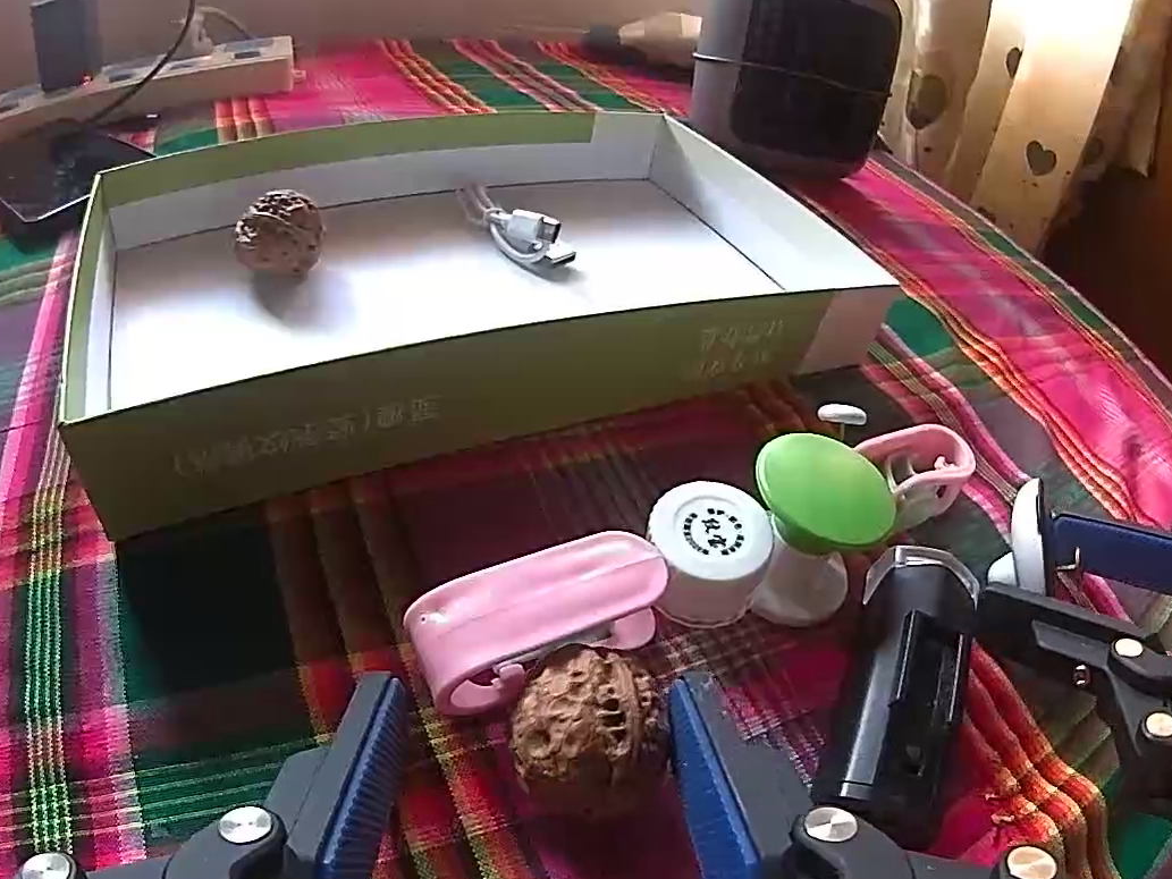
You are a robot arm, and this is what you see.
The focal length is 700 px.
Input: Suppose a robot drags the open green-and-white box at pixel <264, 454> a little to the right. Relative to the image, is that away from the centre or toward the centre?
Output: toward the centre
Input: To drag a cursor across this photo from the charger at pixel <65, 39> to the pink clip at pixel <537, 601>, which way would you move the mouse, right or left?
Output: right
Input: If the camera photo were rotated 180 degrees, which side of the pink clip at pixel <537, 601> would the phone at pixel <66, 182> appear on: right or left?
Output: right
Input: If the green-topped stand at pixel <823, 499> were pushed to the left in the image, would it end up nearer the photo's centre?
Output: yes
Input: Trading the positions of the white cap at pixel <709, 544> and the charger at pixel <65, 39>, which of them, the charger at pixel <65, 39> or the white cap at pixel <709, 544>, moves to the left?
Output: the white cap
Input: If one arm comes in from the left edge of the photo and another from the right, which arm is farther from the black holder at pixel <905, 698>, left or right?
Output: left
